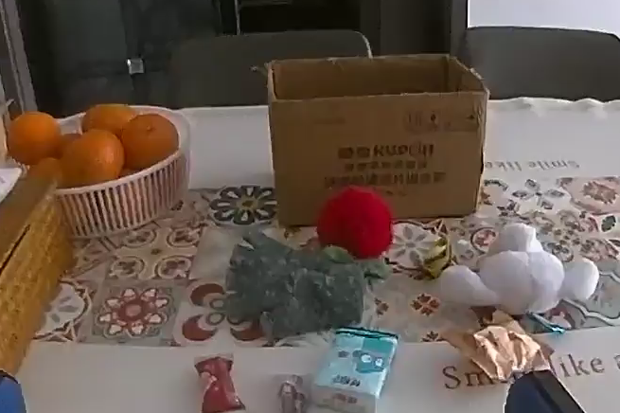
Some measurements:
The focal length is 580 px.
Which direction, left or right, would you tug the gold wrapper to get it farther from the middle of the image?
Right

Which direction should a lid resting on the white plush toy be shifted in the image to cover the red sachet at (218, 387) instead, left or right?
Left

If something were placed exactly halfway between the red sachet at (218, 387) and the tissue pack, would it appear to the left of the red sachet at (218, 387)?
No

If the red pompom and the gold wrapper were both pushed leftward across the camera's view, which of the red pompom or the gold wrapper would be in the lead?
The red pompom

